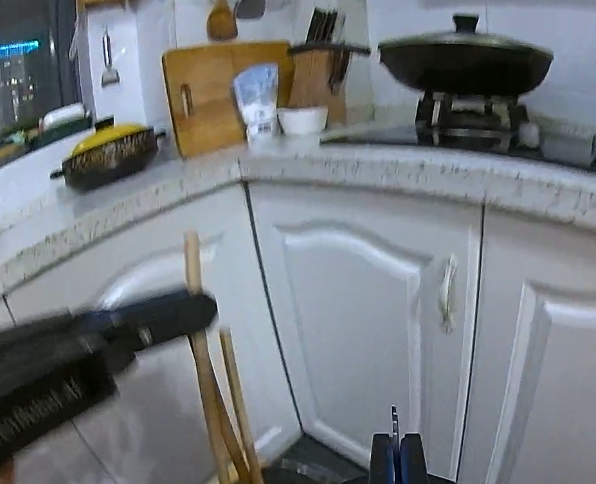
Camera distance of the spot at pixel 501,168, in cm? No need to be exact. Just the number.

37

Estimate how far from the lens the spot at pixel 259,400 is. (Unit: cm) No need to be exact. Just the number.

86

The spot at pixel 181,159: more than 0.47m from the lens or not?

Yes.

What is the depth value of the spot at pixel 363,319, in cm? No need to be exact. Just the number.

64

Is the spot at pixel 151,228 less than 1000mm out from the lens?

Yes.

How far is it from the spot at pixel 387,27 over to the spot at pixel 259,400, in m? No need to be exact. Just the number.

1.06

